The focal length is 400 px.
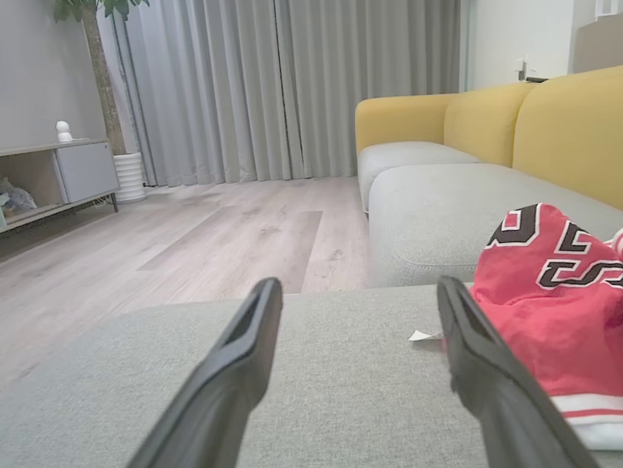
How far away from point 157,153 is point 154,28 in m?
1.041

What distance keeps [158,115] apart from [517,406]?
409.5 centimetres

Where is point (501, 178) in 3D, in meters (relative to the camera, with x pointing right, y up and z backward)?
(0.580, 0.172, -1.163)

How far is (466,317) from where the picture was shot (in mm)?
86

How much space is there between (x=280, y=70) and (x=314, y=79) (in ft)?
0.988

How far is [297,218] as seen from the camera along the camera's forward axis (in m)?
2.346

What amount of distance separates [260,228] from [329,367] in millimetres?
1903

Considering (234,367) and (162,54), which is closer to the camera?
(234,367)

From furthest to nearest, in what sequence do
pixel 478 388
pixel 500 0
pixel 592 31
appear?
pixel 500 0 > pixel 592 31 > pixel 478 388

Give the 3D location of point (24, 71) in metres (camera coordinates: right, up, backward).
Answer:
(-1.734, 0.981, -2.597)

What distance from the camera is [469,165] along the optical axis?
1.456 metres

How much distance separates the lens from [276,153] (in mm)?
3743

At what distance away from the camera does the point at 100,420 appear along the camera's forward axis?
302mm

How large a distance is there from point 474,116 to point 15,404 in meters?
2.151

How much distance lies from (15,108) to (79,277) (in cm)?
145.1

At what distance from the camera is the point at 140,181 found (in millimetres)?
3233

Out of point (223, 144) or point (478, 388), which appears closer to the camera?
point (478, 388)

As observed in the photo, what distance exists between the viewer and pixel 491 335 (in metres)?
0.079

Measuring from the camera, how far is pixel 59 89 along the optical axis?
290.1 cm

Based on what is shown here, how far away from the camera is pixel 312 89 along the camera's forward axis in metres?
3.564

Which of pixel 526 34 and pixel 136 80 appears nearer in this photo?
pixel 526 34

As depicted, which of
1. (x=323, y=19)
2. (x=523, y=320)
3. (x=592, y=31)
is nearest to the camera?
(x=523, y=320)

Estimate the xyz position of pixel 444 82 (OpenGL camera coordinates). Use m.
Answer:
(1.165, 1.324, -3.419)
